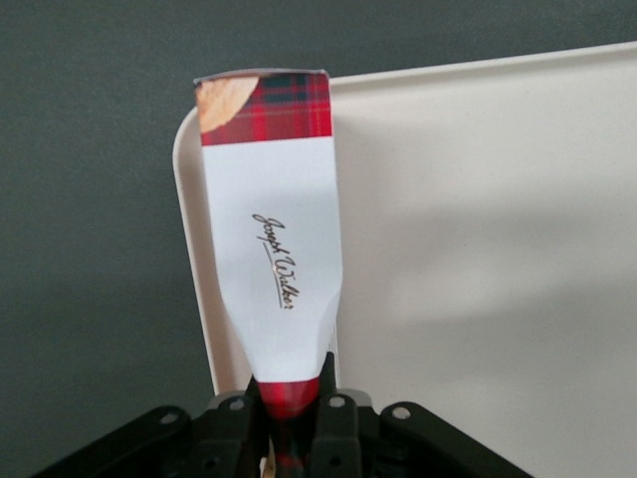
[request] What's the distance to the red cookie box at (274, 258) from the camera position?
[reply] 11.0 centimeters
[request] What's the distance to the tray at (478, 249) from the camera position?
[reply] 20.6 centimeters
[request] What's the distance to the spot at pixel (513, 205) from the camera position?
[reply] 20.2 centimeters
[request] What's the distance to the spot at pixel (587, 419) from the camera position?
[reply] 22.7 centimeters
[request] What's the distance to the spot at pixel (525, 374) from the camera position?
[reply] 22.2 centimeters
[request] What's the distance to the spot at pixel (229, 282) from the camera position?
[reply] 11.3 centimeters
